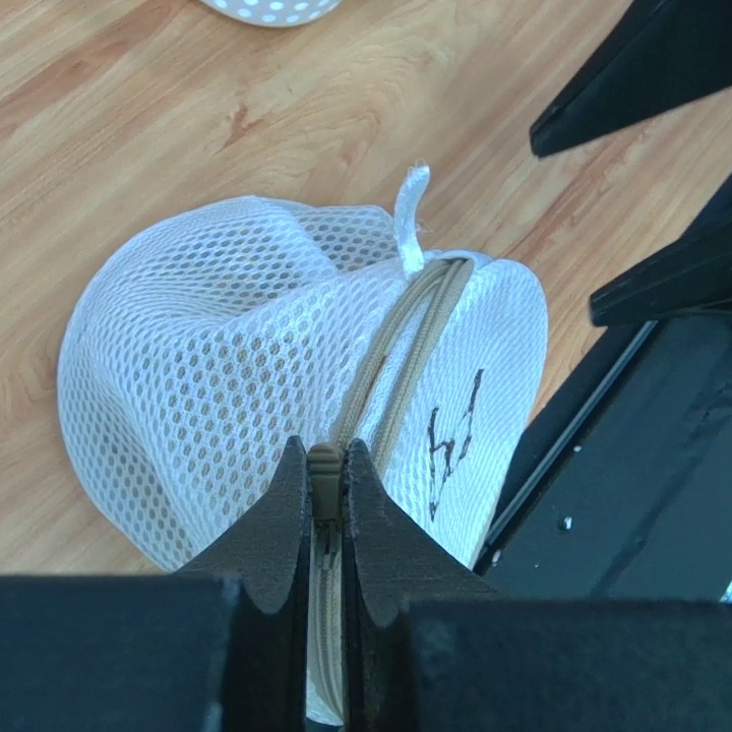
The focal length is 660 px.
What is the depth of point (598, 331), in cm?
35.4
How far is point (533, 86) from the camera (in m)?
0.364
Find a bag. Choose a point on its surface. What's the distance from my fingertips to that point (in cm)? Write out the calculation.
Where the fingertips would meet: pixel (330, 456), depth ≈ 14.9 cm
Bag: pixel (263, 313), depth ≈ 17.4 cm
Forward = object depth - fingertip depth = 17.4 - 14.9 = 2.5 cm
Right of the fingertips ≈ -1.8 cm
Down from the fingertips ≈ -3.4 cm
Straight-line distance = √(forward² + right² + down²) = √(2.5² + (-1.8)² + (-3.4)²) = 4.6 cm
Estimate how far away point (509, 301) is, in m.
0.204
